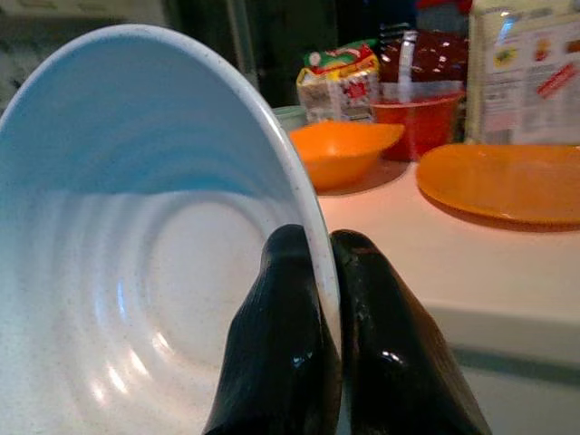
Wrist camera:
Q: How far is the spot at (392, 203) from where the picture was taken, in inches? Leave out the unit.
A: 15.4
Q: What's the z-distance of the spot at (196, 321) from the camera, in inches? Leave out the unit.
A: 5.5
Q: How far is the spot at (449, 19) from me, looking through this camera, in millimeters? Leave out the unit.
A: 571
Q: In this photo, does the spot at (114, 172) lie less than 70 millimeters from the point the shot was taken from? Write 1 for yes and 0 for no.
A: 0
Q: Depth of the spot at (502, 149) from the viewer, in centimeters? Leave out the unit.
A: 46.1
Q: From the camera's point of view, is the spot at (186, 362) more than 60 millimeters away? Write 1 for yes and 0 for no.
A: 1
